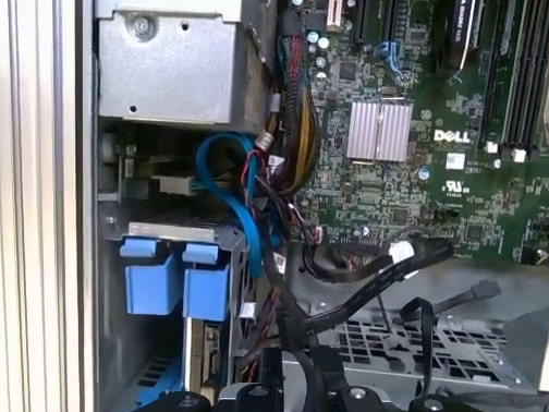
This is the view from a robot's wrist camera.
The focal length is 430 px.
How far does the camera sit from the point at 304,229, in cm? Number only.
34.0
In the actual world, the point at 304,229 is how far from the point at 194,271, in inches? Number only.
5.6
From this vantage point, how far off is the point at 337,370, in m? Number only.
0.135
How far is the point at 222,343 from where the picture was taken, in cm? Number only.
22.6
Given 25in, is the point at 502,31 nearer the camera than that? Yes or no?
yes
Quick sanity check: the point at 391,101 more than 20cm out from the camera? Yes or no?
yes
